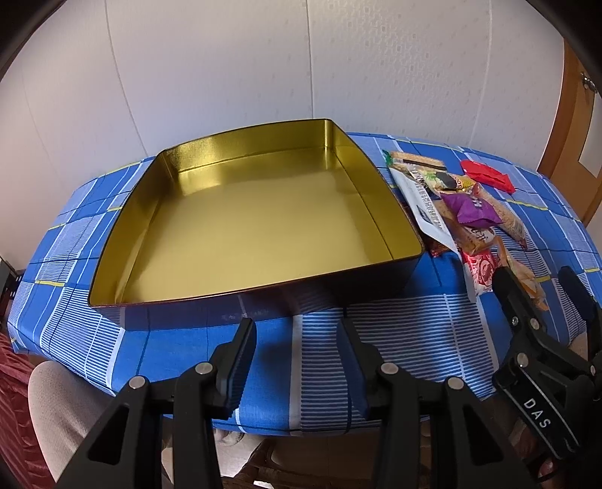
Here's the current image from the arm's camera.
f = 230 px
- Please estimate how far the empty gold tin tray at (395, 214) lies from the point at (383, 269). (in mm)
= 65
- The empty gold tin tray at (395, 214) is how far from the camera (mm)?
= 182
- the depth at the point at (383, 269) (mm)?
= 144
- Camera-to-point at (434, 151) range (mm)?
= 342
